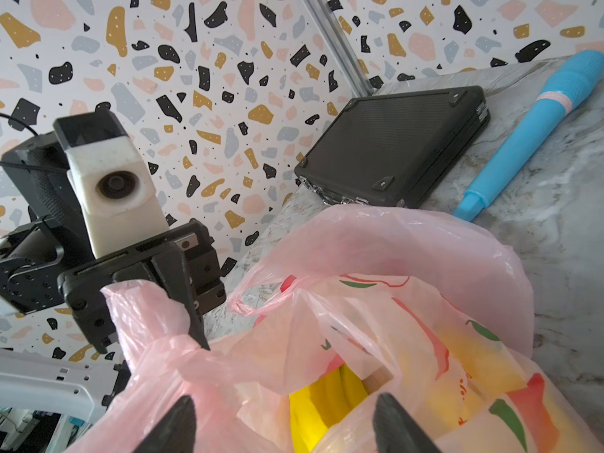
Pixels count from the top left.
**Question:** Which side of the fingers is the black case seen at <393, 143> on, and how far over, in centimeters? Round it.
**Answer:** right: 16 cm

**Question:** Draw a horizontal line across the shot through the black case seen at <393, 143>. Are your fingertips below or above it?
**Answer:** below

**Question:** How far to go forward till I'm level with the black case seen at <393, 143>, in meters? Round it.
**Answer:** 0.40 m

